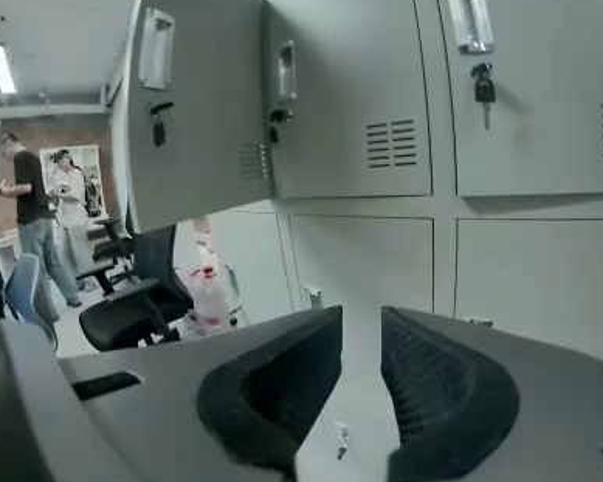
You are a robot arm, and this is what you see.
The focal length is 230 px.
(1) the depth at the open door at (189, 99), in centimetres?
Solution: It's 27.9 centimetres away.
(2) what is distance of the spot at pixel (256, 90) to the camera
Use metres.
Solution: Maybe 0.372 metres.
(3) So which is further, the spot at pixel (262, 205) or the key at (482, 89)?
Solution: My answer is the spot at pixel (262, 205).
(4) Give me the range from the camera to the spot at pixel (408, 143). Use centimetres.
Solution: Estimated at 25.7 centimetres.
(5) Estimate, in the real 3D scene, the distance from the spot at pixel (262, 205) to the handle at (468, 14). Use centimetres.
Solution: Looks like 46.6 centimetres.
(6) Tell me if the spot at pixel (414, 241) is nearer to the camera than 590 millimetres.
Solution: Yes.
